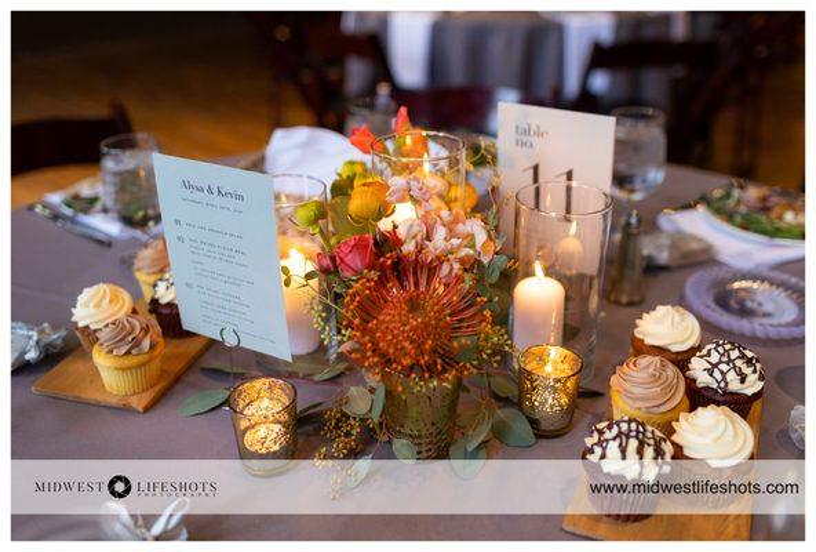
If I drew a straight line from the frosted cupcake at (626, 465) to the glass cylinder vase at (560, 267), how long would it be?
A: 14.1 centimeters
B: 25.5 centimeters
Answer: B: 25.5 centimeters
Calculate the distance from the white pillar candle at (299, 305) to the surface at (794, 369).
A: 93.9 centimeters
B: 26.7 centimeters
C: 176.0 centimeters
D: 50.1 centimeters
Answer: D: 50.1 centimeters
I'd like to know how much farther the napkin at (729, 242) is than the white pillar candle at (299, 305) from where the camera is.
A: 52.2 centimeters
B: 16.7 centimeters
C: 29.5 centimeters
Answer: C: 29.5 centimeters
